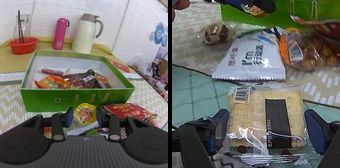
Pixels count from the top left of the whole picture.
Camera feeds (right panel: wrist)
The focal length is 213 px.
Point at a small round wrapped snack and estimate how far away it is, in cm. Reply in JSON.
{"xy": [215, 34], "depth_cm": 30.7}
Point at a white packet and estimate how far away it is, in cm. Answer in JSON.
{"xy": [251, 61], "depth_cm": 23.6}
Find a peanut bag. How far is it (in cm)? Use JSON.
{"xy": [310, 52], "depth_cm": 23.3}
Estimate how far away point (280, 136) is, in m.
0.126
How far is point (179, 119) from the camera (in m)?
0.185
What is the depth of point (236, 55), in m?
0.245
